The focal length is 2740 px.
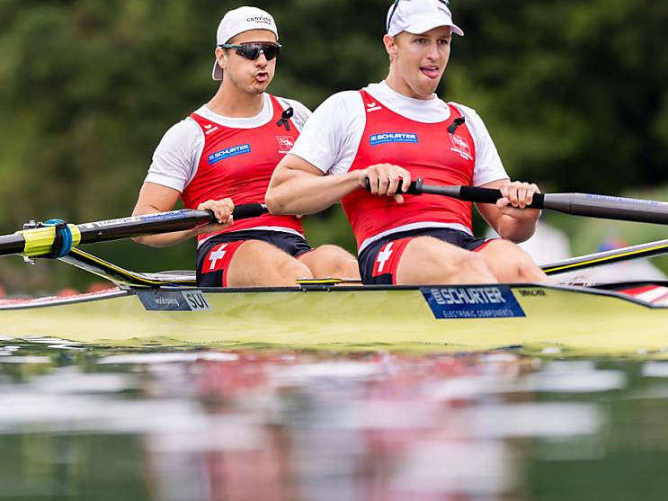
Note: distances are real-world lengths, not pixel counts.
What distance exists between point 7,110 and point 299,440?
185 ft

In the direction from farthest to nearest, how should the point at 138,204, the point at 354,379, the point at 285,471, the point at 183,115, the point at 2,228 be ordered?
the point at 2,228, the point at 183,115, the point at 138,204, the point at 354,379, the point at 285,471

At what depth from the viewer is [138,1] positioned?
2394 inches

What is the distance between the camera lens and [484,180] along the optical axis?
46.4 ft

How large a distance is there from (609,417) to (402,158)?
4.69m

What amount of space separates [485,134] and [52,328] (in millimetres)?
2937

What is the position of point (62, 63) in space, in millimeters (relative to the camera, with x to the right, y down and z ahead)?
(-6026, -4150, 60808)

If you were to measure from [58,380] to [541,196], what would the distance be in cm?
281

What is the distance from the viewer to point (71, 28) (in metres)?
61.9

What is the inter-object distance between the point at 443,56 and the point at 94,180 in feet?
153

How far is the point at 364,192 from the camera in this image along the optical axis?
13478mm

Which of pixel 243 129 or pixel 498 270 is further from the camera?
pixel 243 129

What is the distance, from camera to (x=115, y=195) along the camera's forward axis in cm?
5822

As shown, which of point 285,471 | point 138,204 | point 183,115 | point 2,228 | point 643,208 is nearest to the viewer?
point 285,471

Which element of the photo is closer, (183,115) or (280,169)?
(280,169)

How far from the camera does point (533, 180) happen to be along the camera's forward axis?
56.2 m

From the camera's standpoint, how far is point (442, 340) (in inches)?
497

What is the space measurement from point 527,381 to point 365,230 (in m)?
3.37

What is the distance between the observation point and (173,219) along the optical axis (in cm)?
1435

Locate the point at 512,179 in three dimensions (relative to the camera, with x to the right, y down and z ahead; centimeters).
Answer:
(337, -134, 5168)

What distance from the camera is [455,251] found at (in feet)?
42.0

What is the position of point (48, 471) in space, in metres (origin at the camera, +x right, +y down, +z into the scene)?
(-0.81, 0.63, 7.76)

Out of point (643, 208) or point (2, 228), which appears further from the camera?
point (2, 228)
